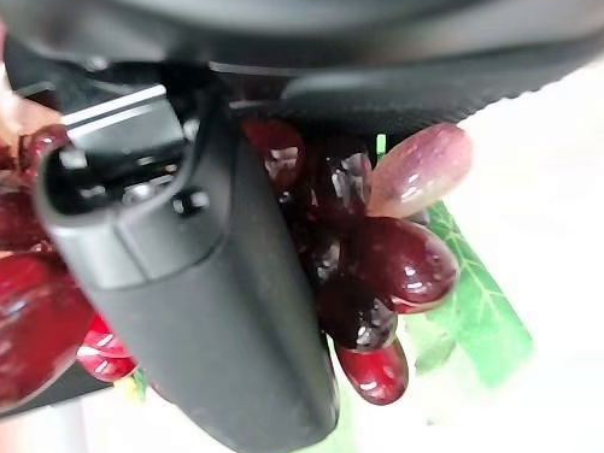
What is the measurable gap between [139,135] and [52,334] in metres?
0.060

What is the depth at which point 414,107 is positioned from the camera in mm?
71

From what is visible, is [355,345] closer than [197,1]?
No

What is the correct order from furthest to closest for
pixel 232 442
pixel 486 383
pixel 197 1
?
pixel 486 383, pixel 232 442, pixel 197 1

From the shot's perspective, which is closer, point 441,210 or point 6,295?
point 6,295

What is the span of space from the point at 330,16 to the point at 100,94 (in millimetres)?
32

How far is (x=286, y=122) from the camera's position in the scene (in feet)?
0.262

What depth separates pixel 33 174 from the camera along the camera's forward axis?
9.3 cm

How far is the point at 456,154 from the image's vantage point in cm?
9.2

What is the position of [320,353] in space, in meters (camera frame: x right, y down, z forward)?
(0.004, 0.029, 0.081)

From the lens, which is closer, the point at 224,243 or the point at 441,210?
the point at 224,243

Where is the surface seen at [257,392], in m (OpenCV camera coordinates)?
(-0.009, 0.032, 0.069)

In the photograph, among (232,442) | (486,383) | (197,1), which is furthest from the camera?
(486,383)

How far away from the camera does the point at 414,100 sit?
6.6 centimetres

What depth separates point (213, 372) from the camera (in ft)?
0.207

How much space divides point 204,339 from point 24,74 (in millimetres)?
66

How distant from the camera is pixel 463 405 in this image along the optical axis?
4.23 inches

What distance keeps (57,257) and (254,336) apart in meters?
0.060

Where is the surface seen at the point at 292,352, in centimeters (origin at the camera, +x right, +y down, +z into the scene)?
(-0.2, 2.5, 6.9)

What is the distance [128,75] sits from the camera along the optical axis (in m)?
0.050

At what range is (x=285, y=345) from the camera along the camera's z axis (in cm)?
6.7

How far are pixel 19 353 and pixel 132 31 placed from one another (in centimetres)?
7.3
